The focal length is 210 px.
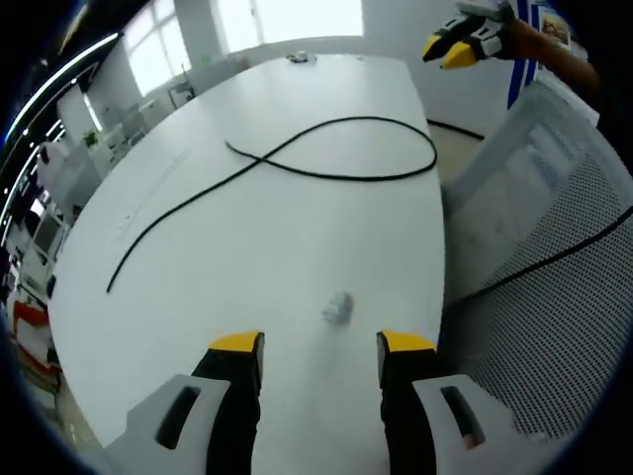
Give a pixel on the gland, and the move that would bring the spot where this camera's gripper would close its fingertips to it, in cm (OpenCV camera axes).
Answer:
(338, 307), offset (1.5, 0.7, 7.9)

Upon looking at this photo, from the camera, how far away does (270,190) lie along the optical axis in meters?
0.301

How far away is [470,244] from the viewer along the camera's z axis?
21.6cm

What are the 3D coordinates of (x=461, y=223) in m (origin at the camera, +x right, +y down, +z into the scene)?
(0.193, -0.022, 0.238)

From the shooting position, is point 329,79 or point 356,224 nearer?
point 356,224

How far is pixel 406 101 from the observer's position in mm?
486

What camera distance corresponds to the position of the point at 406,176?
292mm

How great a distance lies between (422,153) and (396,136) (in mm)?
72

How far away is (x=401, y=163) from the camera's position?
0.313m

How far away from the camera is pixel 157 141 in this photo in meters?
0.550

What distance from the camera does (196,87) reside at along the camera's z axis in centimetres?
93.8

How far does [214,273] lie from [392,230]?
226 millimetres

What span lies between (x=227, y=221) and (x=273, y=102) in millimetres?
471

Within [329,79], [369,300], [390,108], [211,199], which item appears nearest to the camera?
[369,300]

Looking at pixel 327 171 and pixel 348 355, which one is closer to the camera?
pixel 348 355

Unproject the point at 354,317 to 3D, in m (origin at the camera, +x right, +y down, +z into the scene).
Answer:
(0.035, 0.077, 0.195)

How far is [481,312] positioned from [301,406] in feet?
0.679

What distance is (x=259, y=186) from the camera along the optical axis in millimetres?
309
